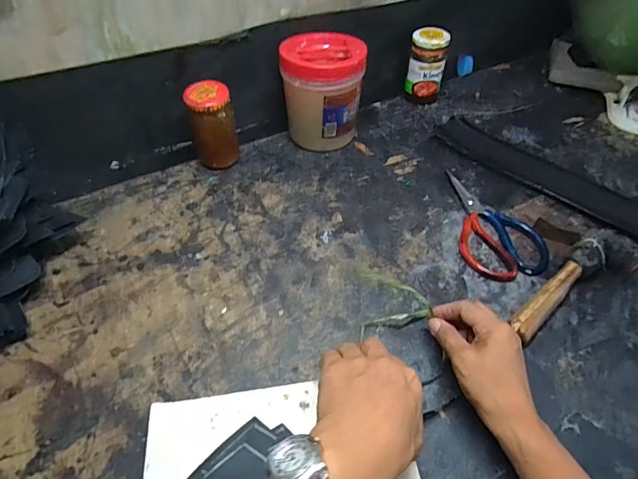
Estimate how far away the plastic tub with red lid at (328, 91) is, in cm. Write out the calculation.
Edge pixels: (323, 32), (323, 152)
Real size ≈ 18.1 cm
Apparent size = 152 − 32 = 120 px
Focal length ≈ 400 px
Distance from the camera = focal length × real size ÷ apparent size = 400 × 18.1 ÷ 120 = 60.3 cm
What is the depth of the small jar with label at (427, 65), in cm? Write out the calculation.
Edge pixels: (433, 26), (420, 103)
Real size ≈ 13.4 cm
Apparent size = √((433 − 420)² + (103 − 26)²) = 78 px
Distance from the camera = focal length × real size ÷ apparent size = 400 × 13.4 ÷ 78 = 68.7 cm
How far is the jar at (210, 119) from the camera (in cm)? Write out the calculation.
Edge pixels: (201, 80), (226, 168)
Real size ≈ 13.1 cm
Apparent size = √((226 − 201)² + (168 − 80)²) = 91 px
Distance from the camera = focal length × real size ÷ apparent size = 400 × 13.1 ÷ 91 = 57.6 cm
